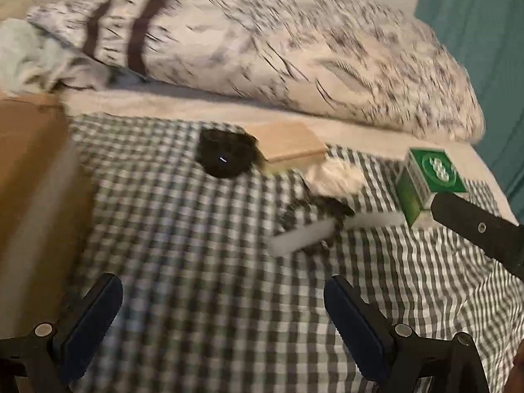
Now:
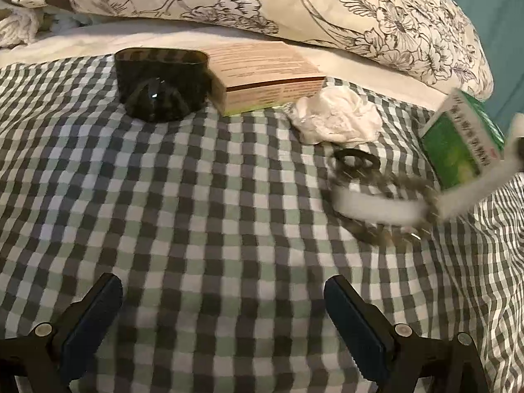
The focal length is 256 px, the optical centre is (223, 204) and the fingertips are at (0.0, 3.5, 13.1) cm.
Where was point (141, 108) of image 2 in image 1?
[214, 168]
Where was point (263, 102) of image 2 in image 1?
[287, 168]
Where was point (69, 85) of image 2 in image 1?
[156, 141]
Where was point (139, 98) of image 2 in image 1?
[214, 162]
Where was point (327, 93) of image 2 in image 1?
[326, 165]
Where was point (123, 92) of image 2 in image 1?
[201, 156]
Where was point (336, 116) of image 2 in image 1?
[330, 181]
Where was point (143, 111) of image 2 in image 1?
[214, 169]
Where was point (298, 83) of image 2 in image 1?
[309, 156]
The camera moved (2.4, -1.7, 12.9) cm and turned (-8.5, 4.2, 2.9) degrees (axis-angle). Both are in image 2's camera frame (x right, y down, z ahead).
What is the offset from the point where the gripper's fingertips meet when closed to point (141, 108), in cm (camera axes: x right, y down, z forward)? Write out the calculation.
Same point in image 1: (214, 168)
Lens distortion: too large to triangulate
Estimated depth ≈ 17.6 cm
Right of the camera ≈ -6.2 cm
Down from the camera ≈ -7.2 cm
From the fingertips = (right, down, depth) - fingertips = (-6.2, -7.2, 17.6) - (0.0, 3.5, 13.1) = (-6.2, -10.7, 4.5) cm
Between the fingers? no
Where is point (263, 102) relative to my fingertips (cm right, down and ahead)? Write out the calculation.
Same point in image 1: (287, 168)
Lens distortion: too large to triangulate
Estimated depth ≈ 19.5 cm
Right of the camera ≈ 3.3 cm
Down from the camera ≈ -8.3 cm
From the fingertips = (right, down, depth) - fingertips = (3.3, -8.3, 19.5) - (0.0, 3.5, 13.1) = (3.3, -11.8, 6.4) cm
Between the fingers? no
